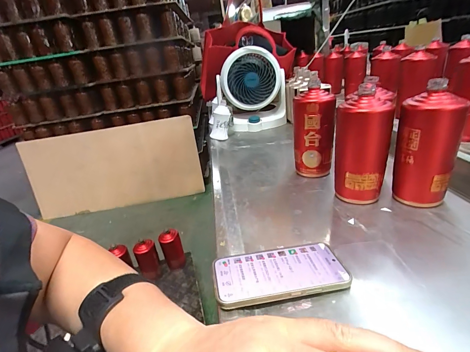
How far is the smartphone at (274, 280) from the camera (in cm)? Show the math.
Edge pixels: (215, 294), (347, 270)
Physical size across the line of sight ≈ 16.2 cm
Apparent size = √((347 - 215)² + (294 - 270)²) = 134 px
Focal length ≈ 280 px
Distance from the camera = focal length × physical size / apparent size = 280 × 16.2 / 134 = 33.9 cm
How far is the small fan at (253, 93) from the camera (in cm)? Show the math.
Edge pixels: (253, 45), (253, 131)
Physical size across the line of sight ≈ 29.6 cm
Apparent size = 131 - 45 = 86 px
Distance from the camera = focal length × physical size / apparent size = 280 × 29.6 / 86 = 96.4 cm
